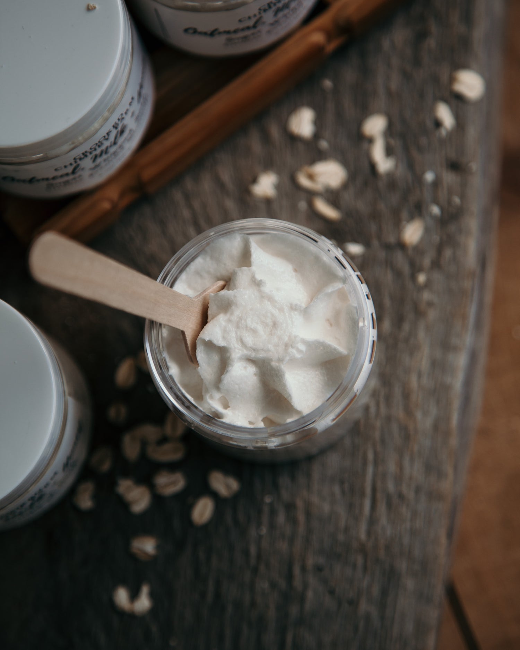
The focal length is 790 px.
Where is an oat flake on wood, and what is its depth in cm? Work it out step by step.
Location: (135, 604)
Opposite edges: (112, 597), (153, 603)
Size in pixels = √((153 - 112)² + (603 - 597)²) = 41 px
Physical size ≈ 1.7 cm
Distance = focal length · physical size / size in pixels = 790 · 1.7 / 41 = 32.8 cm
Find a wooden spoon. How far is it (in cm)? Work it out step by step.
Location: (118, 286)
Opposite edges: (31, 249), (206, 322)
Size in pixels = √((206 - 31)² + (322 - 249)²) = 190 px
Physical size ≈ 5.6 cm
Distance = focal length · physical size / size in pixels = 790 · 5.6 / 190 = 23.3 cm
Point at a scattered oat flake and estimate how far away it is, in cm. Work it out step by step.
Location: (327, 173)
Opposite edges: (301, 167), (347, 178)
Size in pixels = √((347 - 301)² + (178 - 167)²) = 47 px
Physical size ≈ 2.0 cm
Distance = focal length · physical size / size in pixels = 790 · 2.0 / 47 = 33.6 cm
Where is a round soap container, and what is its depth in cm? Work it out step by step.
Location: (304, 426)
Opposite edges: (251, 219), (288, 459)
Size in pixels = √((288 - 251)² + (459 - 219)²) = 243 px
Physical size ≈ 8.5 cm
Distance = focal length · physical size / size in pixels = 790 · 8.5 / 243 = 27.6 cm
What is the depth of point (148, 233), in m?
0.34
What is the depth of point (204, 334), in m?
0.26
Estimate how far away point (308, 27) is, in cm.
32.3
